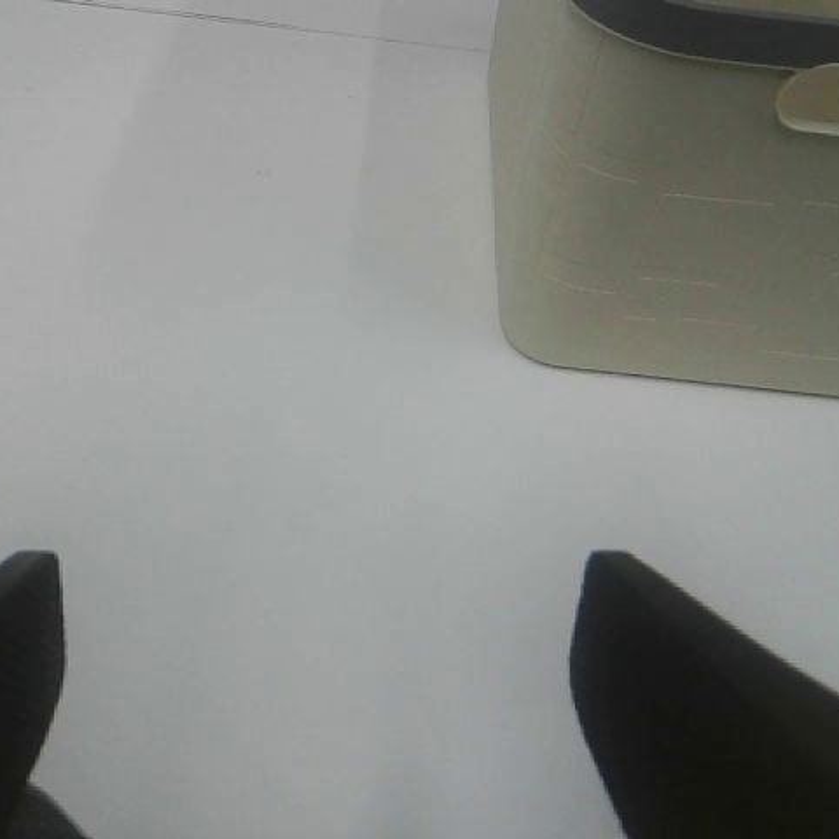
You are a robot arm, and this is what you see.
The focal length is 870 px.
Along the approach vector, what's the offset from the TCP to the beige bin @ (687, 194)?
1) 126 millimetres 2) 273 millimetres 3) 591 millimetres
2
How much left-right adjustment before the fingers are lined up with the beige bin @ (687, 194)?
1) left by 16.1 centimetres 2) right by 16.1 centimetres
2
